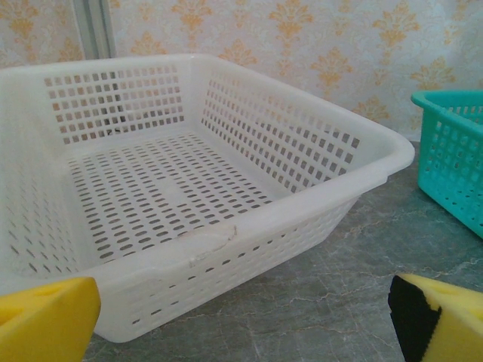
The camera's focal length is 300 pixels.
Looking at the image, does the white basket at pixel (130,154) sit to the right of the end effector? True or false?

False

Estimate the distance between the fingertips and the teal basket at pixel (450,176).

About 295 mm.

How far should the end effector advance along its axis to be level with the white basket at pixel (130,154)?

Something like 285 mm.

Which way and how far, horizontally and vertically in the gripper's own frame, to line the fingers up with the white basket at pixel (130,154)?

Move the gripper 144 mm to the left and 62 mm down.

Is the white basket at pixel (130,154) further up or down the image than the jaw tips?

In the image, the white basket at pixel (130,154) appears further up.

